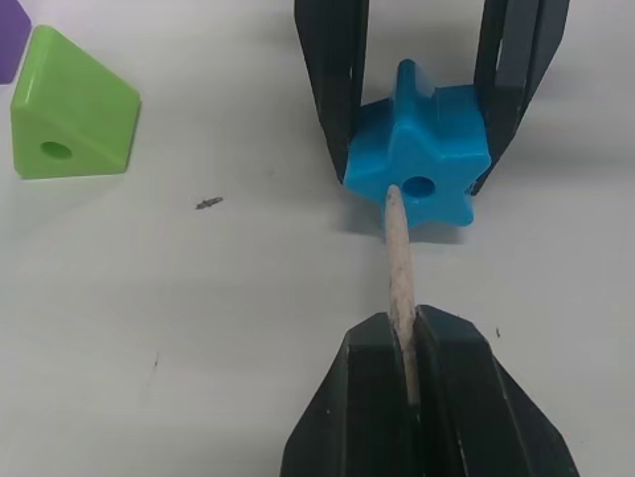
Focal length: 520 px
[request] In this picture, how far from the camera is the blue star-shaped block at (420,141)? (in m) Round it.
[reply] 0.11 m
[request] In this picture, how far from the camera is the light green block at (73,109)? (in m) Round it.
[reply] 0.13 m
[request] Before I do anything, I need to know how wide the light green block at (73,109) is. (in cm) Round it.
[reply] 3 cm
